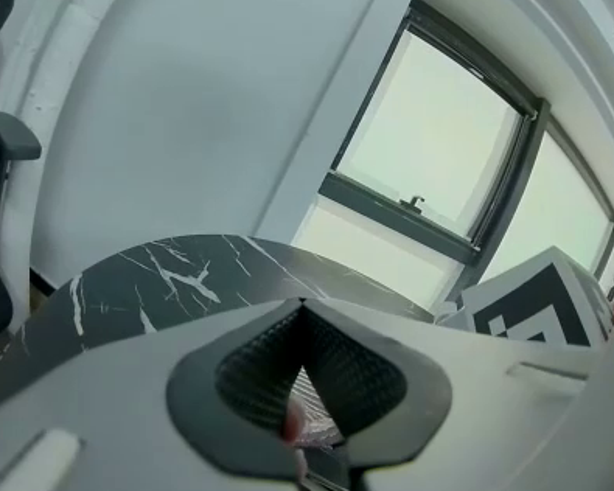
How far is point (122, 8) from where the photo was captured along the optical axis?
331 mm

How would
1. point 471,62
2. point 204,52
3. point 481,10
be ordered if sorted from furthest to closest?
point 471,62, point 481,10, point 204,52

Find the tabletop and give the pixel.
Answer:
[163, 266]

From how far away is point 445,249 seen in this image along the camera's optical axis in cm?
100.8

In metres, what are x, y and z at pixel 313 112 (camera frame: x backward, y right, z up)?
(-0.506, 0.017, 0.321)

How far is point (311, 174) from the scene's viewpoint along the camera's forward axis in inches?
21.86

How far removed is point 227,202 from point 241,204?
0.121 ft

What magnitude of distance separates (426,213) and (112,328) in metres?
1.127

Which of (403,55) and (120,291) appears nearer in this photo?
(120,291)

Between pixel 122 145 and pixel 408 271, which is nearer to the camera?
pixel 122 145

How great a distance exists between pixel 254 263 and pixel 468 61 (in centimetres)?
114.8

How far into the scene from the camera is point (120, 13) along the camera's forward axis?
0.336m

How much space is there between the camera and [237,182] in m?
0.558

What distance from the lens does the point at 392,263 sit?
1066 millimetres

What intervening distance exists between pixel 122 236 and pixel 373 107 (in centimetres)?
101.2

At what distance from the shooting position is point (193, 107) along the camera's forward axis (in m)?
0.479

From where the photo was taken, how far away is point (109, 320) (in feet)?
0.618

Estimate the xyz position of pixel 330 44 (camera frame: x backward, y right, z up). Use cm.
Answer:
(-44.2, 6.4, 49.3)
